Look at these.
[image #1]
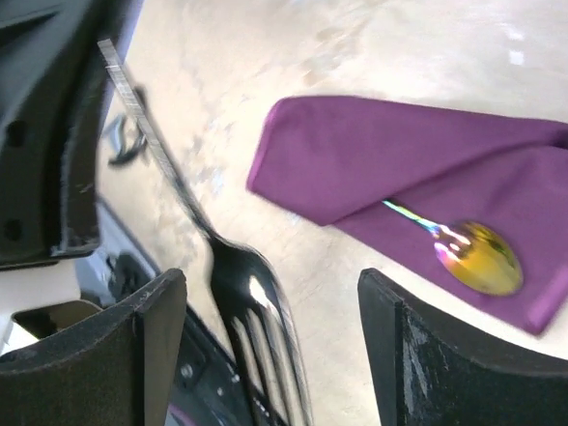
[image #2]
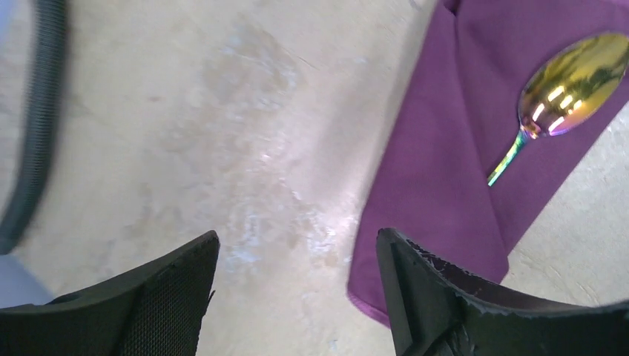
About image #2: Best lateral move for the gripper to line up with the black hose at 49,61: left.
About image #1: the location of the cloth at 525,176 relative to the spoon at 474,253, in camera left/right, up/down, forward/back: 19mm right, 49mm up and 28mm back
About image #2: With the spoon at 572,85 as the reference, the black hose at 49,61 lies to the left in the picture.
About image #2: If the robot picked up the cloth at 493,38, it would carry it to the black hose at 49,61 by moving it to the left in the frame.
